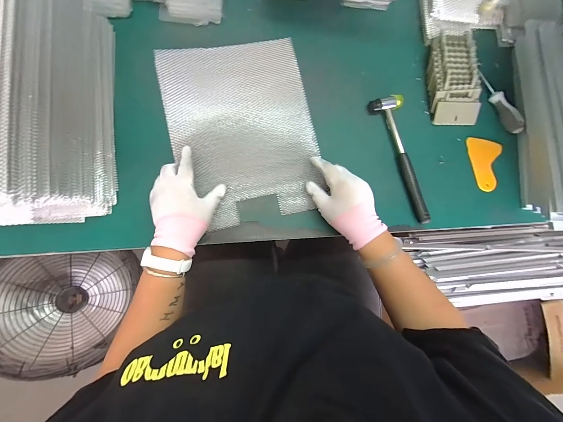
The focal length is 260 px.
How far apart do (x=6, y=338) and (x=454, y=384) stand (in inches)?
42.57

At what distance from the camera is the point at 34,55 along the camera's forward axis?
30.5 cm

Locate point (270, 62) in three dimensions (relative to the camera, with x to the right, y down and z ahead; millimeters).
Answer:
(-20, -278, 486)

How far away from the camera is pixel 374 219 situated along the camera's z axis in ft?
1.351

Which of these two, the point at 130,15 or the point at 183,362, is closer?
the point at 183,362

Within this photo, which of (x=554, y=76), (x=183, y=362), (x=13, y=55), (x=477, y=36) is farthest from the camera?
(x=477, y=36)

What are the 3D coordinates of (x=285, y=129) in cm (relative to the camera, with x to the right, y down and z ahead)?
(0.7, -14.9, 47.6)

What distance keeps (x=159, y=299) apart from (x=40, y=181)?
0.203 metres

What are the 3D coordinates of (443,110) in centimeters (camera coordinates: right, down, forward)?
(30.5, -19.0, 49.1)

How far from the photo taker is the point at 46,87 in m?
0.318

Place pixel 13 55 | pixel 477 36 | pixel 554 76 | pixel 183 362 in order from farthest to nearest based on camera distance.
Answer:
pixel 477 36 > pixel 554 76 > pixel 13 55 > pixel 183 362

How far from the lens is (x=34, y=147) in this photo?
294 millimetres

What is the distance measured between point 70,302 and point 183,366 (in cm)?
80.4

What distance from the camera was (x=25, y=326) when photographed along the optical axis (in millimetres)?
757

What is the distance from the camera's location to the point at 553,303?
899 millimetres

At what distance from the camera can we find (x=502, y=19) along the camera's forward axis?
0.526 meters

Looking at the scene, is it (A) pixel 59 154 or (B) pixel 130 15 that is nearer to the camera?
(A) pixel 59 154

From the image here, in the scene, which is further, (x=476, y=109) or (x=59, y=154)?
(x=476, y=109)

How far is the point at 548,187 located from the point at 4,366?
1.353 meters

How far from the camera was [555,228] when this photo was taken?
0.432 m

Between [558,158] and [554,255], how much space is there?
0.414 m

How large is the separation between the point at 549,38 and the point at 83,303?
128.6 cm

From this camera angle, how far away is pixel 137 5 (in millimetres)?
470
